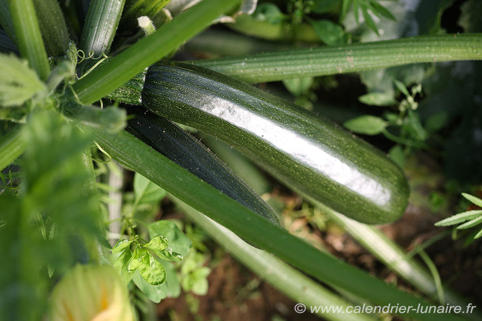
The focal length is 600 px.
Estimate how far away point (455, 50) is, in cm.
39.7
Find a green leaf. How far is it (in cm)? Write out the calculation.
Position in the image: (366, 124)
Endpoints: (343, 124), (386, 125)
Size in the image = √((386 - 343)² + (125 - 124)²) = 43 px
True size ≈ 3.4 cm
Distance from the camera = focal length × true size / size in the image = 600 × 3.4 / 43 = 47.4 cm
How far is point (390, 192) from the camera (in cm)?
41.7
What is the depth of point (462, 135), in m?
0.546
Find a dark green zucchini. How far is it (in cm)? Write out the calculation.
Position in the image: (282, 140)
Endpoints: (147, 70), (406, 203)
Size in the image = √((406 - 147)² + (203 - 70)²) = 291 px
True size ≈ 18.7 cm
Distance from the camera = focal length × true size / size in the image = 600 × 18.7 / 291 = 38.6 cm
